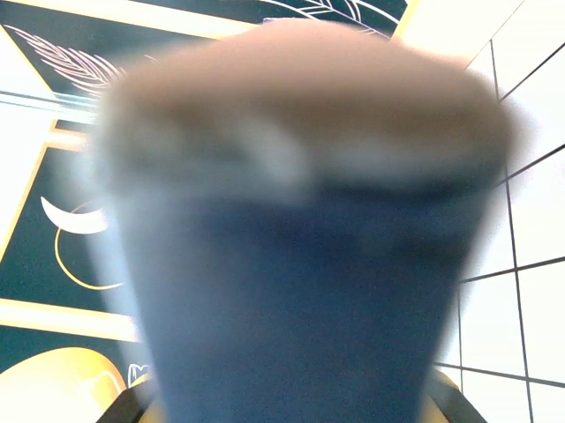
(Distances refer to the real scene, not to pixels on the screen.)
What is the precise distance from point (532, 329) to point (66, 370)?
0.67 metres

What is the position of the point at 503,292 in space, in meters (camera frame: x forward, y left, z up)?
(0.356, -0.228, -0.079)

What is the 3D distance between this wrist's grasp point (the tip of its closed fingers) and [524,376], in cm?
33.1

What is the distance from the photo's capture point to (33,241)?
0.65m

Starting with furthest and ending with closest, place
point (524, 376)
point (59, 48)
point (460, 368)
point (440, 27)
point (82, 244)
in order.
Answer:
point (82, 244) → point (59, 48) → point (440, 27) → point (460, 368) → point (524, 376)

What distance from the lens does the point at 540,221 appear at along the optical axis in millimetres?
322

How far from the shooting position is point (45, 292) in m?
0.62

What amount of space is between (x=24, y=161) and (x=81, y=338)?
0.38m

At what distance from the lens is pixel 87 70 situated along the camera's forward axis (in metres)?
0.63

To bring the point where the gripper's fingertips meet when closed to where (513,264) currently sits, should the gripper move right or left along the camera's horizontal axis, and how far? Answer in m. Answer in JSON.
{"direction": "right", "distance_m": 0.231}

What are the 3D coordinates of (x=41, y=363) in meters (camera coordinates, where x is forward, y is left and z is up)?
(0.585, 0.409, -0.252)

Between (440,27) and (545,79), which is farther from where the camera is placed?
(440,27)

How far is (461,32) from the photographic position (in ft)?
1.51

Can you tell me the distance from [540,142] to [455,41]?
0.715 feet

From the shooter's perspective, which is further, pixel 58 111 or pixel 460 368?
pixel 58 111

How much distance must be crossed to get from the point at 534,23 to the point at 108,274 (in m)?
0.73

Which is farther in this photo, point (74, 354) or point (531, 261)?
point (74, 354)

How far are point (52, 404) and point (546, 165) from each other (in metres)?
0.76

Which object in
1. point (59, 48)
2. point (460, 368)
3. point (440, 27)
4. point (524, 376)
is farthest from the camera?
point (59, 48)

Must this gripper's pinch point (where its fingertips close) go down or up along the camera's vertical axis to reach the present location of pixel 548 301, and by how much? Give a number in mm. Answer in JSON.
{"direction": "down", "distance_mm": 41}

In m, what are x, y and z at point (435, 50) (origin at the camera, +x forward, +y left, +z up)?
(0.497, -0.221, 0.237)

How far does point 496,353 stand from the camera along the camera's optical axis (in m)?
0.35

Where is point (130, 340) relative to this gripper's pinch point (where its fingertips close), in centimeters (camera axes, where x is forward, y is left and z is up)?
(52.1, 27.2, -18.8)

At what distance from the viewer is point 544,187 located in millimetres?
324

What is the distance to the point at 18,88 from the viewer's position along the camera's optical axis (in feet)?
2.32

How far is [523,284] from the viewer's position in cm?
33.3

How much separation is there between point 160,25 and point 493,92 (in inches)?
18.66
